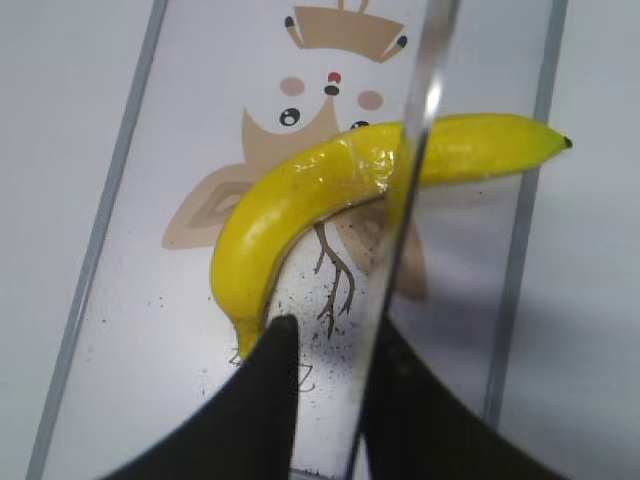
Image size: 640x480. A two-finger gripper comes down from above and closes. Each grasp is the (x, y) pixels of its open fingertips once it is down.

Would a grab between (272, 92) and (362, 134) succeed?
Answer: No

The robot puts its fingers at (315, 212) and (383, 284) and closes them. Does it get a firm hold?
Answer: No

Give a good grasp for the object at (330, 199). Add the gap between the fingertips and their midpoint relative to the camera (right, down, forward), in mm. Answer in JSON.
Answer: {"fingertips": [[266, 159], [334, 245]], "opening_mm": 56, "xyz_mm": [-11, -12, 246]}

